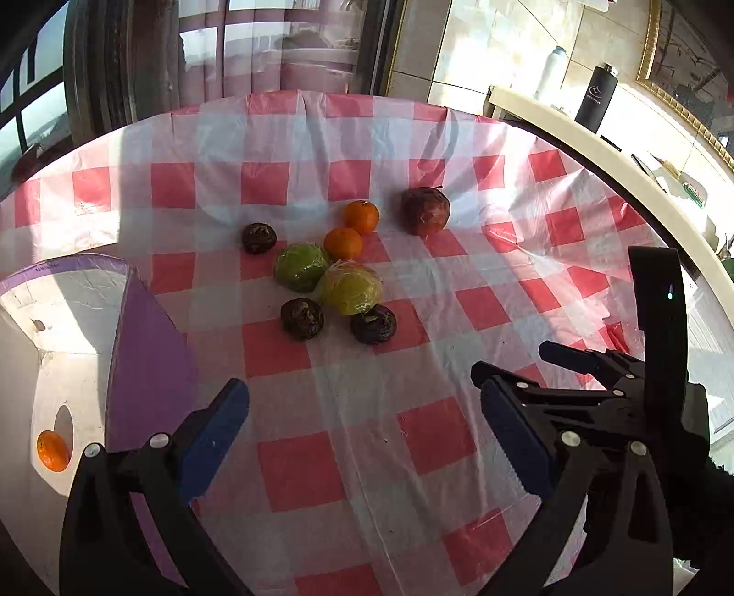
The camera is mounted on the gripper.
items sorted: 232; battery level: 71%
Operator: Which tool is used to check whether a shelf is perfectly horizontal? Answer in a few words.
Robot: A spirit level
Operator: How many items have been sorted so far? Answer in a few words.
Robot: 232 items
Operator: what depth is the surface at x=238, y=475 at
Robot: From where the picture was taken, the surface at x=238, y=475 is about 16.5 cm away.
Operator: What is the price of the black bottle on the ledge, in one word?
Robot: Unknown
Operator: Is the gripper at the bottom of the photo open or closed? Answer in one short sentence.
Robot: The gripper is open.
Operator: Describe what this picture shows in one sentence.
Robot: A gripper reaches over a table with a red and white checked cloth, where several fruits lie near an open box with a purple side.
